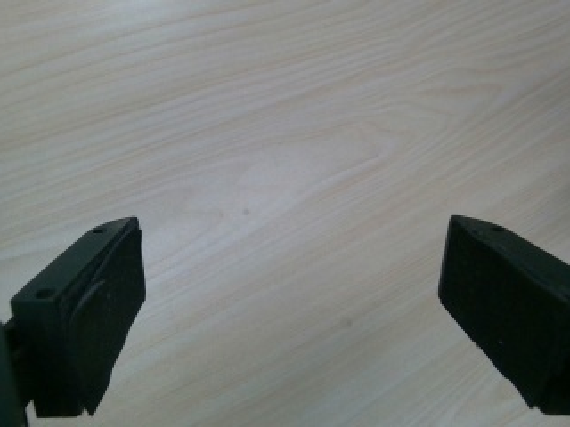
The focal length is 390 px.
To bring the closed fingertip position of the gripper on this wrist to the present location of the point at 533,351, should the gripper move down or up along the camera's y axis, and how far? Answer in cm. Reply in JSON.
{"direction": "down", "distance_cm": 1.8}

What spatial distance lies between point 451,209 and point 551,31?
0.665 ft

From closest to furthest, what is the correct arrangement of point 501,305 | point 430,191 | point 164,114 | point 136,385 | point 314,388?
point 501,305, point 136,385, point 314,388, point 164,114, point 430,191

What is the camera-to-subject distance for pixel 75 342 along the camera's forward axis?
0.064 metres

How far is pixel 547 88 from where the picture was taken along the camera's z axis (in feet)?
1.041

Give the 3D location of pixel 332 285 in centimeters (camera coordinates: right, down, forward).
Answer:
(2.7, 4.2, 22.6)

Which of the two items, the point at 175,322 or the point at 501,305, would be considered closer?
the point at 501,305

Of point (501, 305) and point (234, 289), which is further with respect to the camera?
point (234, 289)

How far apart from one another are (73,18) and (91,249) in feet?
0.730

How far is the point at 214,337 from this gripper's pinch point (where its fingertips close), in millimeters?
112

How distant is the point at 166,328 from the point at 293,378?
0.236 ft

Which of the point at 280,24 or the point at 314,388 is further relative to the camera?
the point at 280,24

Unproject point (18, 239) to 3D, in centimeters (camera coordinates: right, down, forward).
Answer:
(-13.8, 1.3, 19.0)

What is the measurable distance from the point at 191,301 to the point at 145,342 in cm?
3.1

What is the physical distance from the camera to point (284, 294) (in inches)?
8.57

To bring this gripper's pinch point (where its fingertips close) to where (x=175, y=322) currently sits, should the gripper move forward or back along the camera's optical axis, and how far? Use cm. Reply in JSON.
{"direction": "forward", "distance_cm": 8.5}

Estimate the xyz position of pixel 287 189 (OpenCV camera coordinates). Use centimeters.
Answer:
(0.1, -1.5, 23.7)

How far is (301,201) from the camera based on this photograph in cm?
23.7

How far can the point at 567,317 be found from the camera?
0.067 metres

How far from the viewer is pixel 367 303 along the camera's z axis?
22.9cm

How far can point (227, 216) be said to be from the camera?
0.223 m

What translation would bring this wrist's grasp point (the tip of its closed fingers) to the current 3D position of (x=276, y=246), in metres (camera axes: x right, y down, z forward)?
(-0.006, 0.012, 0.111)

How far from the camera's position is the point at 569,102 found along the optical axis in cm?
31.8

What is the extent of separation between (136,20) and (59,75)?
2.44 inches

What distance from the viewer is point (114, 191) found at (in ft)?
0.688

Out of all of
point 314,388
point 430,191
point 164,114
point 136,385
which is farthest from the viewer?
point 430,191
